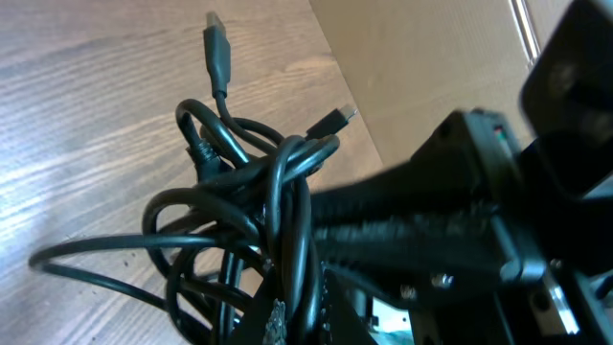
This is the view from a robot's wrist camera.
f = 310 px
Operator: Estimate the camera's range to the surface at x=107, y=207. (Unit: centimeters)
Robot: 37 cm
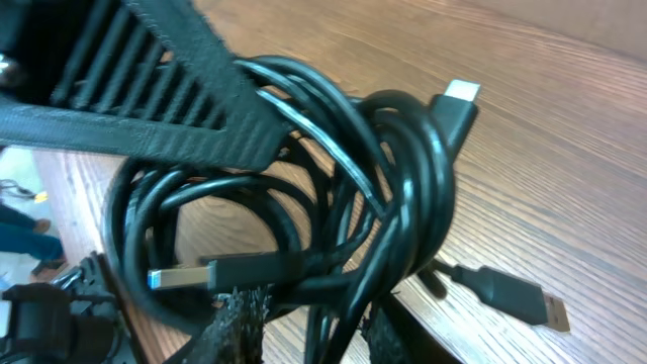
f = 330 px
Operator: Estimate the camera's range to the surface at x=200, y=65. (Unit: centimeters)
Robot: 8 cm
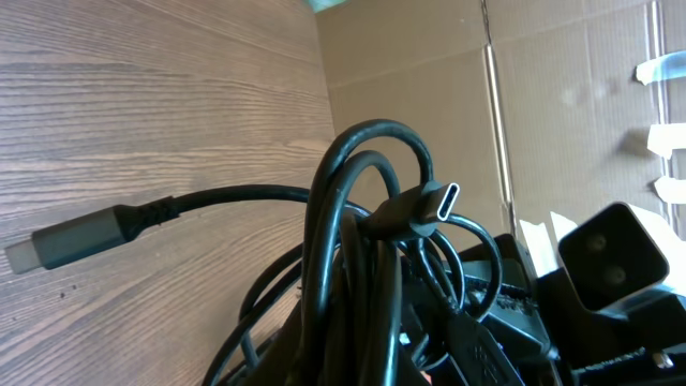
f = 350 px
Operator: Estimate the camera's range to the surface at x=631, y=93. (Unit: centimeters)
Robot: 72 cm
